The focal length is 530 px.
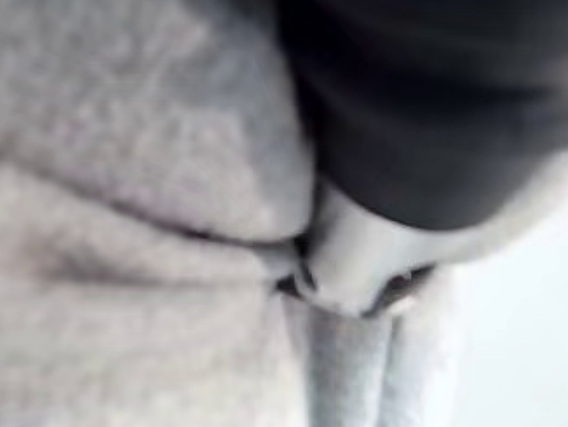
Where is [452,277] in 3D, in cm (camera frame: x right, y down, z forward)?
(2.8, 1.1, 9.7)

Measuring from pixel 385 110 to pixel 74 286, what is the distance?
44 mm

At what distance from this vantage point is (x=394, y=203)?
0.075 m

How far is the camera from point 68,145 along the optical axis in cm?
5.9

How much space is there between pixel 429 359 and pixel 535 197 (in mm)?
35

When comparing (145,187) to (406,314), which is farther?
(406,314)

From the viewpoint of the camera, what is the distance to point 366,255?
0.283 feet

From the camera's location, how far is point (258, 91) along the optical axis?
6.9 centimetres

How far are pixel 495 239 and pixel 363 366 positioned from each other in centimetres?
3.2

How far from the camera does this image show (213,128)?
0.068 meters

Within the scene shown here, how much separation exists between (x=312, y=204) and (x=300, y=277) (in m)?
0.016

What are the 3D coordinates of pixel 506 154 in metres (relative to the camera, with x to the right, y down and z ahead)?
(0.025, -0.007, 0.064)

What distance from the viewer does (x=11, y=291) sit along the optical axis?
0.062 m

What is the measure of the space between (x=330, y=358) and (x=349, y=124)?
48 mm

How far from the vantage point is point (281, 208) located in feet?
0.259

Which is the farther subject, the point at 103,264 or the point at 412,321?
the point at 412,321

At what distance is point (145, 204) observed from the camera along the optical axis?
68 millimetres

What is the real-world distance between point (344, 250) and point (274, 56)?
0.109ft

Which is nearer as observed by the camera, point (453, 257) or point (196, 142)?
point (196, 142)

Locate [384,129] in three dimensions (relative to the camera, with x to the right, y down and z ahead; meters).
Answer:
(0.012, -0.010, 0.063)

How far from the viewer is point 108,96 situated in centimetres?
5.9
